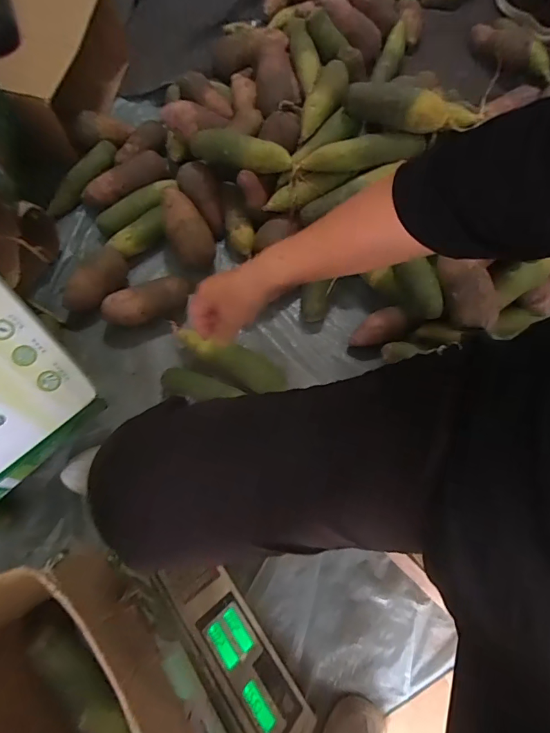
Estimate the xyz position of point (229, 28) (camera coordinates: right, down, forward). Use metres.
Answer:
(-0.113, -0.841, 1.010)

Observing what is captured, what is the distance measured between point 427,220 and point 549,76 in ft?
3.550

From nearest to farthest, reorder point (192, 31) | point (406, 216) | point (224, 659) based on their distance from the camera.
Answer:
point (406, 216) < point (224, 659) < point (192, 31)

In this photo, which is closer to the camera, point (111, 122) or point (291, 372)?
point (291, 372)

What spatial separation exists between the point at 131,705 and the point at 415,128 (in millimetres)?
854

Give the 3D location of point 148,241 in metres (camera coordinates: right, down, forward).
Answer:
(-0.250, -0.248, 0.802)

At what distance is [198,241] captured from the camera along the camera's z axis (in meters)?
0.750

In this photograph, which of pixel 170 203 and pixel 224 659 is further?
pixel 170 203

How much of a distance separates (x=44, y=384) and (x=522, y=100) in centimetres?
115.9

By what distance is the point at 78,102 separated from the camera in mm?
930

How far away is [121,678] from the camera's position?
0.293 m

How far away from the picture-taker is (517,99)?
94.3cm

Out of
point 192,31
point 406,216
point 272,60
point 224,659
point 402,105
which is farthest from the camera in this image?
point 192,31

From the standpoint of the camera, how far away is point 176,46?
96.6cm

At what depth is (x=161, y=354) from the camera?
2.490 ft

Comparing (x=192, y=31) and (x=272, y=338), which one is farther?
(x=192, y=31)

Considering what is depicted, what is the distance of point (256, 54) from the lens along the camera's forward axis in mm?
884

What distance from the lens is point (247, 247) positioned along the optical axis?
2.646ft

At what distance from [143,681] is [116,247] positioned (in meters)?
0.705

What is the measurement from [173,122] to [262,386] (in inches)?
22.75

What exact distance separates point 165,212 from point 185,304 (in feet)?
0.619

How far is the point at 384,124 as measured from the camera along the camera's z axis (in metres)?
0.736

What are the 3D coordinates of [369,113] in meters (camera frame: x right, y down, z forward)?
(0.171, -0.455, 0.728)
